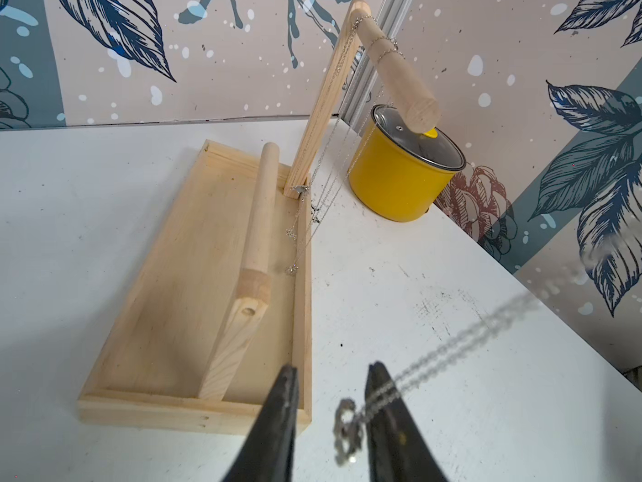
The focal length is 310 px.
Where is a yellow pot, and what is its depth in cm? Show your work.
Pixel: (404, 165)
Edge pixels: (358, 146), (442, 189)
Size in the image = √((442 - 358)² + (189 - 146)²) = 94 px
Real size ≈ 14.7 cm
Depth = focal length · real size / size in the image = 310 · 14.7 / 94 = 48.5 cm
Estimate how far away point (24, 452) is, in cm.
18.6
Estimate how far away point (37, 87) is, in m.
0.37
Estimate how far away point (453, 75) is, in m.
0.61
